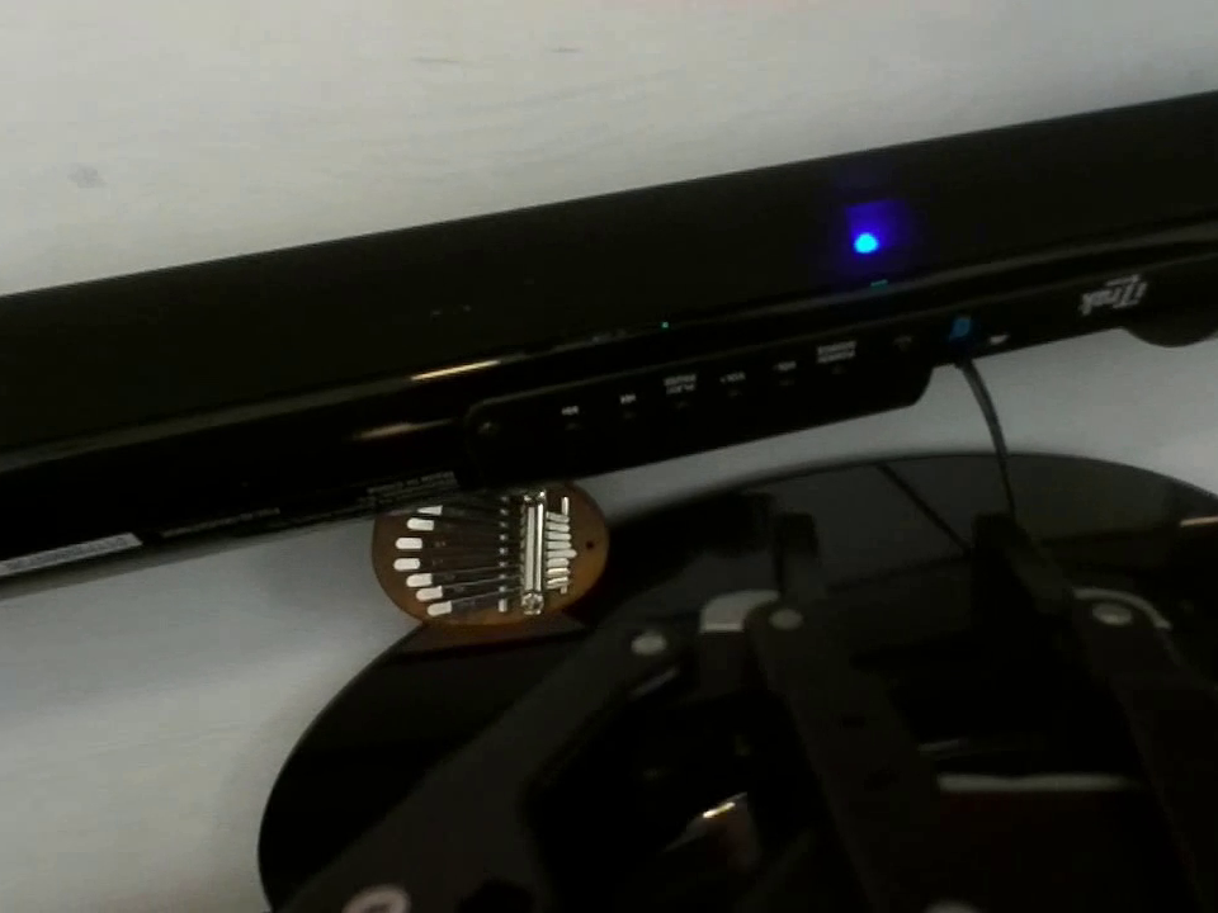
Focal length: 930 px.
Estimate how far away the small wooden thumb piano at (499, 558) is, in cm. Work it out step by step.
Real size ≈ 7.0 cm
Edge pixels: (374, 572), (609, 547)
Apparent size = √((609 - 374)² + (572 - 547)²) = 236 px
Distance = focal length · real size / apparent size = 930 · 7.0 / 236 = 27.6 cm
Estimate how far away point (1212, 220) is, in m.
0.234
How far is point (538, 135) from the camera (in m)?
0.275
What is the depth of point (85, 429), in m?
0.192
